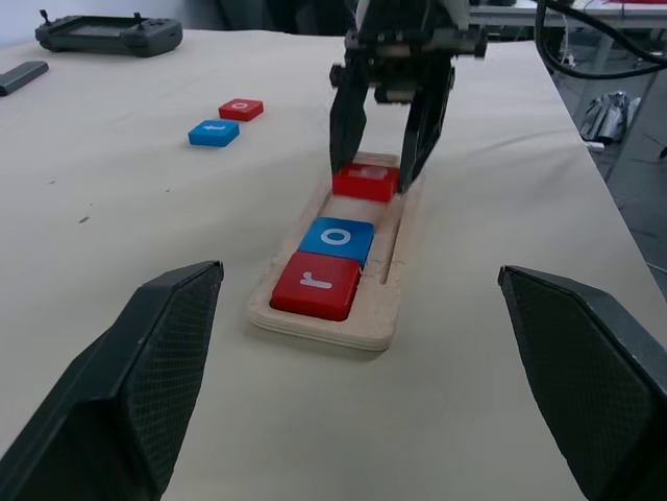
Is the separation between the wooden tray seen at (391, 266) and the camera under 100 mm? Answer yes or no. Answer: No
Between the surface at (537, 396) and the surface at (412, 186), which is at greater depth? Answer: surface at (412, 186)
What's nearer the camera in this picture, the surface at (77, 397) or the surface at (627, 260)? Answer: surface at (77, 397)
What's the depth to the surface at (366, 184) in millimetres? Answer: 230
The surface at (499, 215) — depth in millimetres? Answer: 234
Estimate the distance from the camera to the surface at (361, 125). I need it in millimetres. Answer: 246
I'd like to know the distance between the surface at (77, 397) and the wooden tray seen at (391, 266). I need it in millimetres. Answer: 146
